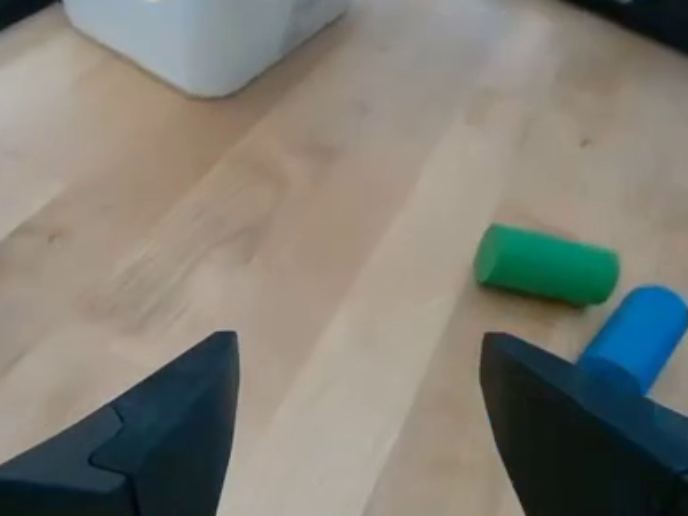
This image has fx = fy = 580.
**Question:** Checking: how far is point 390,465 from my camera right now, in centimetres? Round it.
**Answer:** About 22 centimetres.

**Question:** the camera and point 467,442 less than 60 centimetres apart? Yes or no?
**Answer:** Yes.

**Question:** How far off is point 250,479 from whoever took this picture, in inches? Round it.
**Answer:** About 8 inches.

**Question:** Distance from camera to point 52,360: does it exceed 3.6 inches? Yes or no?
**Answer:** Yes.

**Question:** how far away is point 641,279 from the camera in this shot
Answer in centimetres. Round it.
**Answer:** About 32 centimetres.

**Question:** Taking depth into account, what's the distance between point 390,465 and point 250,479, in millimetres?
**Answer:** About 55 millimetres.

